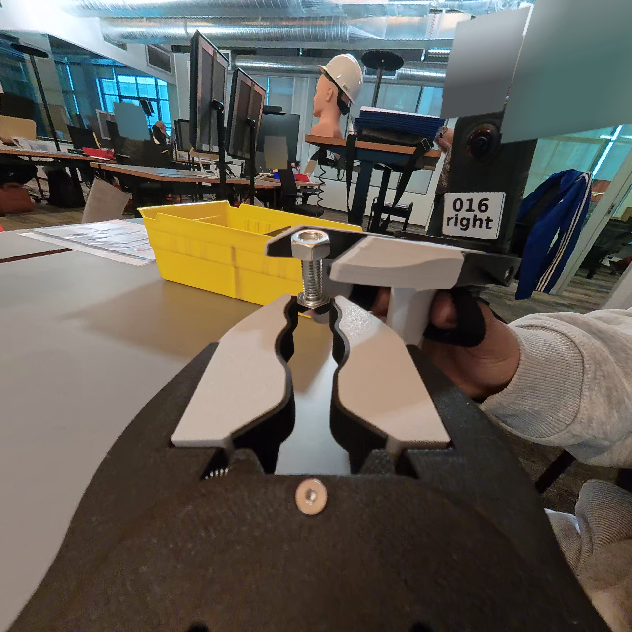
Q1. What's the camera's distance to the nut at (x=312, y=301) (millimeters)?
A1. Looks like 132 millimeters.

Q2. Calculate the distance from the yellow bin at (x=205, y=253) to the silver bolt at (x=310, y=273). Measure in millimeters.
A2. Somewhere around 284 millimeters.

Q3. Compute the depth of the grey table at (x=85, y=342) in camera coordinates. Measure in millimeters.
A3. About 265 millimeters from the camera.

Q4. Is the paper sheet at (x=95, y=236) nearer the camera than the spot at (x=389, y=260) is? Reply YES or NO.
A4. NO

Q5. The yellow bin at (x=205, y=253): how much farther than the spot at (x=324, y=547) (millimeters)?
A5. Close to 314 millimeters.

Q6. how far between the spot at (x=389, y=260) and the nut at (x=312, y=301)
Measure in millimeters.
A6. Approximately 49 millimeters.

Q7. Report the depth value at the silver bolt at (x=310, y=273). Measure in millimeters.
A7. Roughly 124 millimeters.

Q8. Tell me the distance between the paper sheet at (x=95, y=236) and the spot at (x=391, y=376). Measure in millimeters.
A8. Estimated: 703 millimeters.

